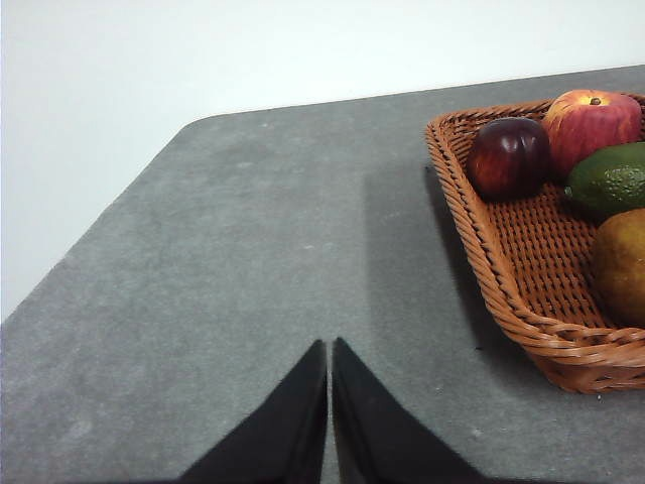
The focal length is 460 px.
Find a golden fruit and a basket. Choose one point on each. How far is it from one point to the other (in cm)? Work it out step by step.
Golden fruit: at (620, 265), depth ~ 23.6 cm
Basket: at (483, 243), depth ~ 25.2 cm
Gap in the image plane ~ 6.6 cm
Depth gap = 25.2 - 23.6 = 1.6 cm
Straight-line distance = sqrt(gap in the image plane**2 + depth gap**2) = sqrt(6.6**2 + 1.6**2) = 6.8 cm
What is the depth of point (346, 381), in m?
0.10
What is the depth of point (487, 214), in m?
0.36
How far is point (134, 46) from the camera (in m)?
0.67
